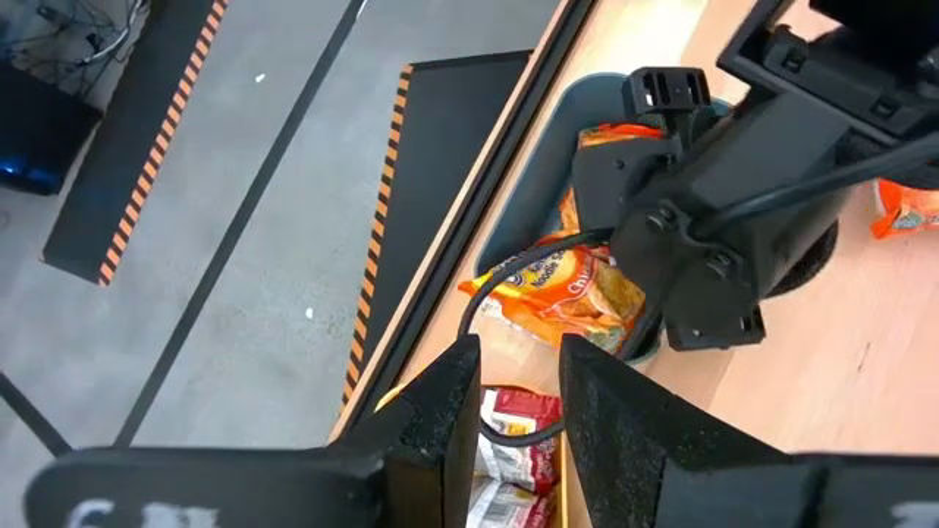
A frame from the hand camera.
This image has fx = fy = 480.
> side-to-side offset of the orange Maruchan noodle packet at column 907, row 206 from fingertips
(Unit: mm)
269 mm to the right
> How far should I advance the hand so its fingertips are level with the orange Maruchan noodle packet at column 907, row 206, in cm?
20.3 cm
